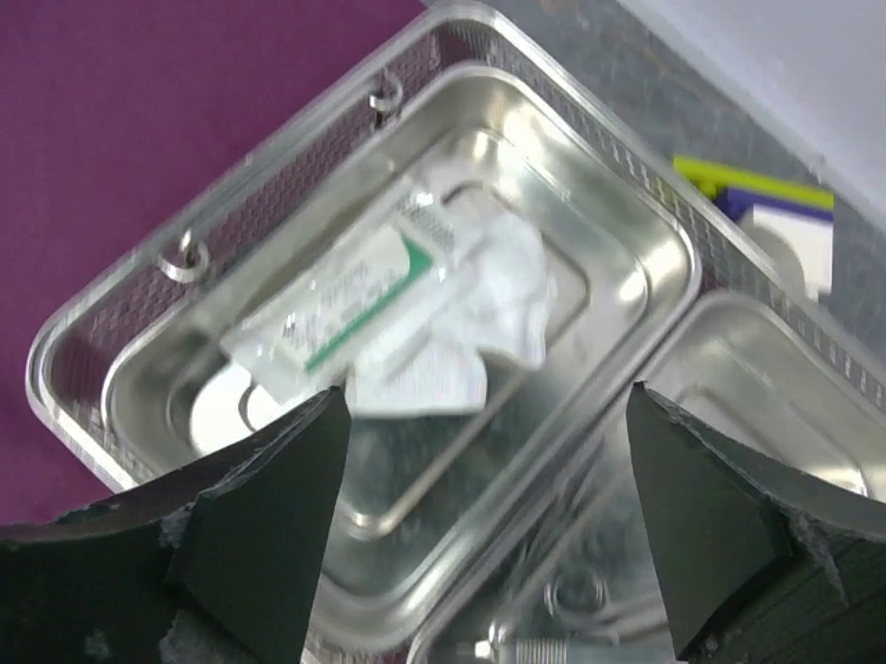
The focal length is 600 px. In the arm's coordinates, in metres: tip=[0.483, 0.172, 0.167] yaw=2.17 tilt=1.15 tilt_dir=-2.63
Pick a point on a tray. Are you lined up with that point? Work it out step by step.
Tray: at (440, 118)
Going straight down, the gripper lands at: (432, 443)
Offset right in the picture: about -0.001 m
Offset up in the picture: about 0.164 m
Picture right, in the arm's axes = (cos(yaw), sin(yaw)) = (cos(2.17), sin(2.17)) = (-0.564, 0.826)
Picture up, in the arm's axes = (-sin(yaw), cos(yaw)) = (-0.826, -0.564)
Move = offset right * picture right + offset up * picture up = -0.001 * (-0.564, 0.826) + 0.164 * (-0.826, -0.564) = (-0.135, -0.093) m
New position = tip + move = (0.483, 0.172) + (-0.135, -0.093) = (0.348, 0.079) m
Distance to move = sqrt((-0.135)^2 + (-0.093)^2) = 0.164 m
Lined up (within 0.02 m)? 0.164 >= 0.02, so no
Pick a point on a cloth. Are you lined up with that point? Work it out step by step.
Cloth: at (90, 104)
Going straight down, the gripper lands at: (432, 443)
Offset right in the picture: about -0.179 m
Offset up in the picture: about 0.170 m
Picture right, in the arm's axes = (cos(yaw), sin(yaw)) = (cos(2.17), sin(2.17)) = (-0.564, 0.826)
Picture up, in the arm's axes = (-sin(yaw), cos(yaw)) = (-0.826, -0.564)
Move = offset right * picture right + offset up * picture up = -0.179 * (-0.564, 0.826) + 0.170 * (-0.826, -0.564) = (-0.039, -0.244) m
New position = tip + move = (0.483, 0.172) + (-0.039, -0.244) = (0.444, -0.072) m
Distance to move = sqrt((-0.039)^2 + (-0.244)^2) = 0.247 m
Lined up (within 0.02 m)? 0.247 >= 0.02, so no
